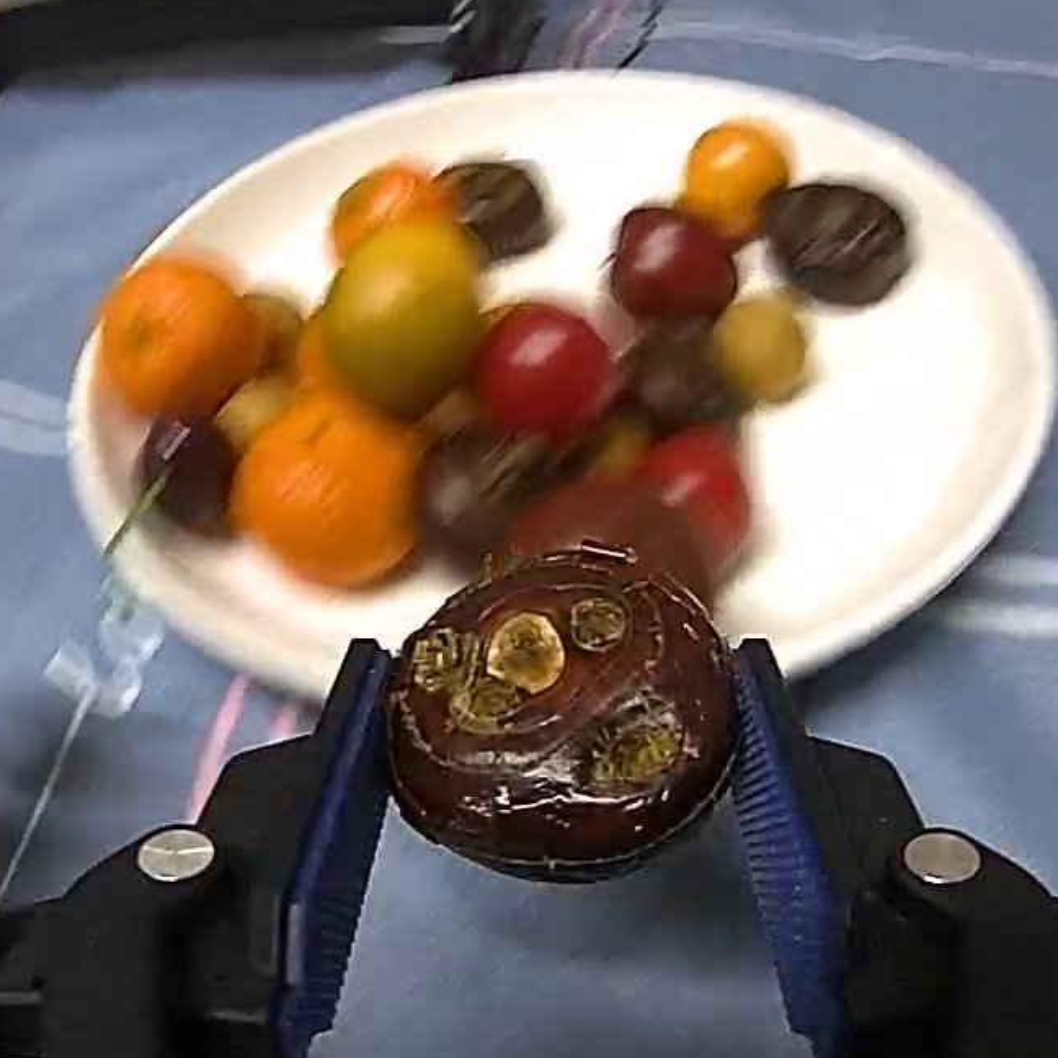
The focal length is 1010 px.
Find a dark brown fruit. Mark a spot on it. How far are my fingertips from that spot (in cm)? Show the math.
Where the fingertips would meet: at (571, 690), depth ≈ 12.9 cm
Dark brown fruit: at (560, 712), depth ≈ 10.6 cm
Ahead = object depth − fingertip depth = 10.6 − 12.9 = -2.3 cm
Right of the fingertips ≈ -0.1 cm
Down from the fingertips ≈ -0.4 cm
Total distance = √(ahead² + right² + down²) = √((-2.3)² + (-0.1)² + (-0.4)²) = 2.3 cm
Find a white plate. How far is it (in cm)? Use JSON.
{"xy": [905, 454], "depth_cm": 24.0}
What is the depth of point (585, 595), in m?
0.117
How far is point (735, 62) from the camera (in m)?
0.437
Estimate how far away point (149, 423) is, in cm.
23.9
